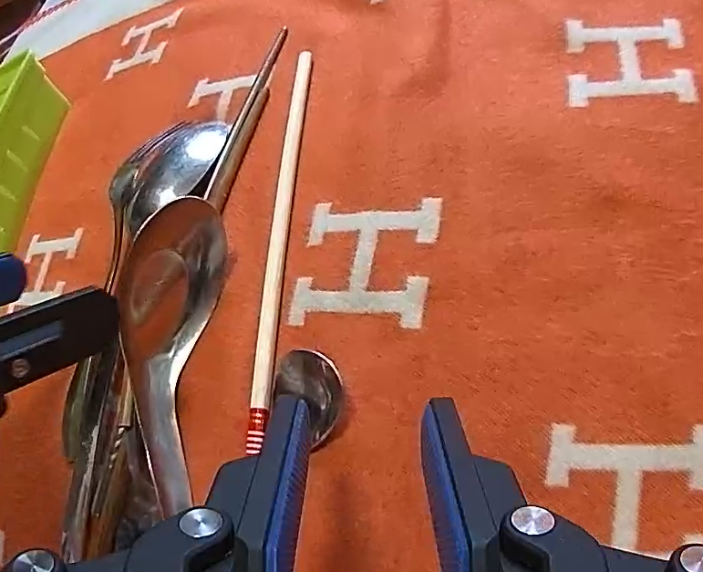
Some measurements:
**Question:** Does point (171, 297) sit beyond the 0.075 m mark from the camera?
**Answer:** yes

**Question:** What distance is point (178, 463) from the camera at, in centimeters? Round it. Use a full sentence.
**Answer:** The range from the camera to point (178, 463) is 18 cm.

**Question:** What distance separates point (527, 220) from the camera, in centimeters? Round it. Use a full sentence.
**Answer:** In camera coordinates, point (527, 220) has a depth of 16 cm.

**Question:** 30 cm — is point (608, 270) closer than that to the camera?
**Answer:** yes

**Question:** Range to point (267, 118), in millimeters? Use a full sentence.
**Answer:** Point (267, 118) has a depth from the camera of 227 mm.

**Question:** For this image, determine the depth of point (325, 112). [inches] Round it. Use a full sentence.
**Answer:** The z-distance from the camera to point (325, 112) is 8 in.

